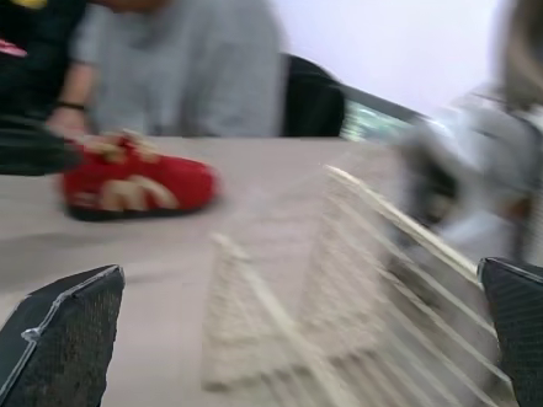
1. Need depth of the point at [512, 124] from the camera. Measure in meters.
0.213
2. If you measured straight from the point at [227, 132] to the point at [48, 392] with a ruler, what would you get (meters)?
0.767
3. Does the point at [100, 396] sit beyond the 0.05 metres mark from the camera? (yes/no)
Yes
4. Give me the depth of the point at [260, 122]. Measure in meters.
0.813
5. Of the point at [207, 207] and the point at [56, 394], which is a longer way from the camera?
point at [207, 207]
